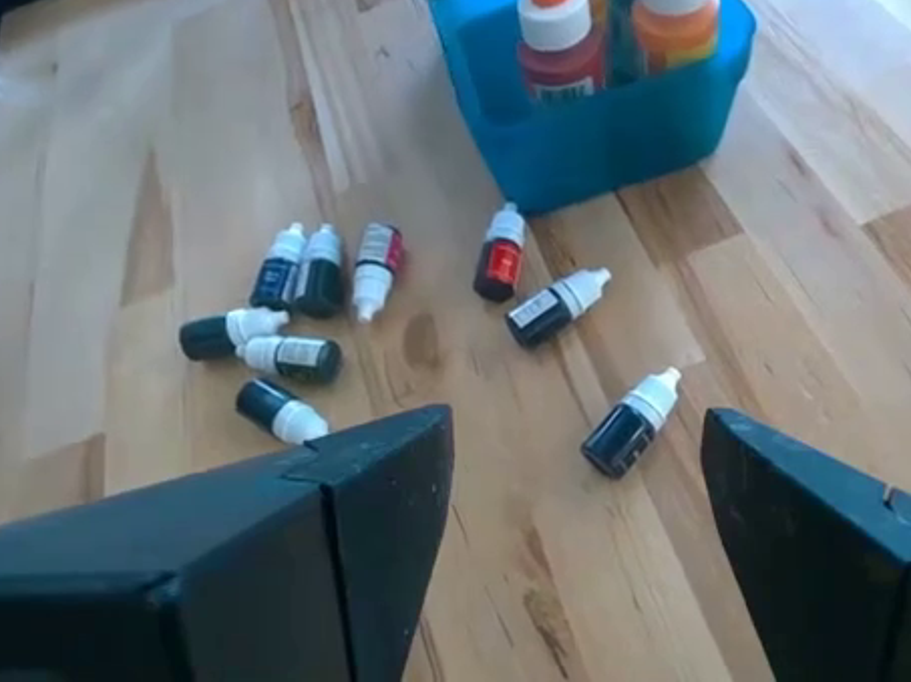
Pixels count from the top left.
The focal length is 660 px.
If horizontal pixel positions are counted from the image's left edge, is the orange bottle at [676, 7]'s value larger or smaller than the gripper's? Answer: larger
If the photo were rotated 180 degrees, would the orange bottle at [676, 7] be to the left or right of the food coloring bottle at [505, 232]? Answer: left
